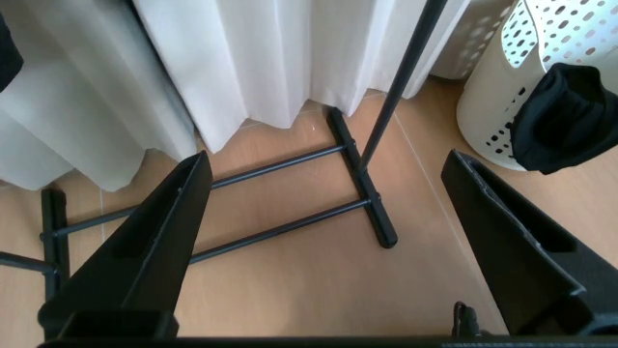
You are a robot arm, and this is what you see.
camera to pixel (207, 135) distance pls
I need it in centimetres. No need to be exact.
around 75 centimetres
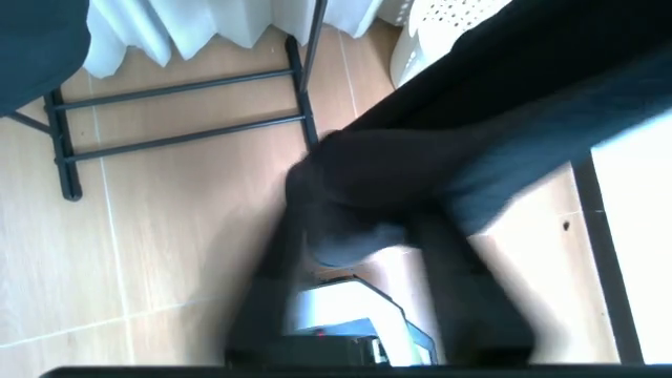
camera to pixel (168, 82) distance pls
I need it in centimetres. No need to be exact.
around 112 centimetres
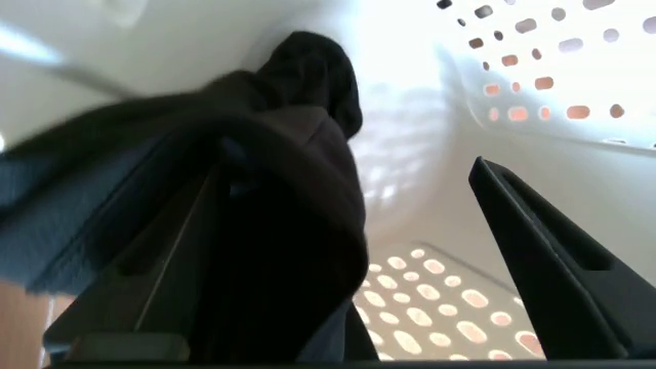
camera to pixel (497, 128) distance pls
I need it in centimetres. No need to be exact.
around 41 centimetres
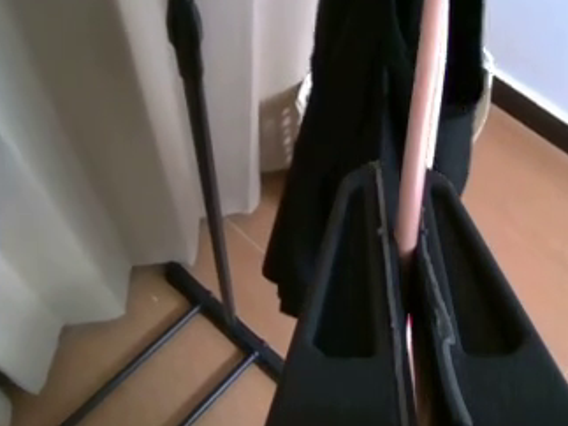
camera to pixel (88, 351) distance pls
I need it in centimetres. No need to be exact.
around 123 centimetres
